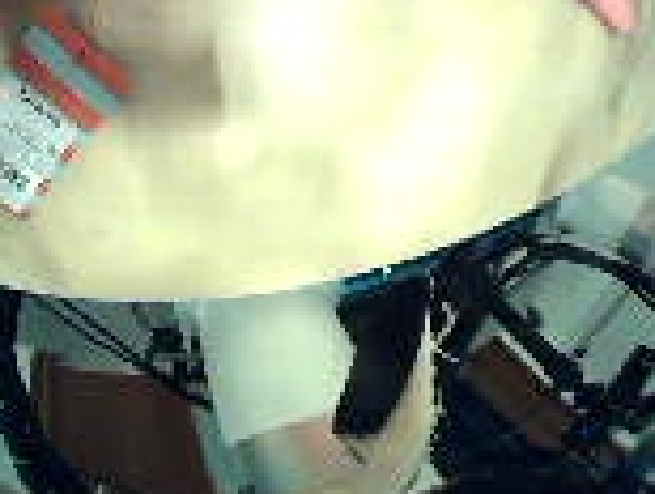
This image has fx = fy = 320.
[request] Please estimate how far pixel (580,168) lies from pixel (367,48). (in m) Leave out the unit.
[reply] 0.34
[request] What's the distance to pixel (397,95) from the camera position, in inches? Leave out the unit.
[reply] 5
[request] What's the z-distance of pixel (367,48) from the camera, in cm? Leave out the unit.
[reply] 11
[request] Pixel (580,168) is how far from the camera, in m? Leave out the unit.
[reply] 0.32
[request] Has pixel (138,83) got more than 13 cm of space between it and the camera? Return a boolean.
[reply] False
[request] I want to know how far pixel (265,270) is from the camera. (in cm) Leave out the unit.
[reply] 19
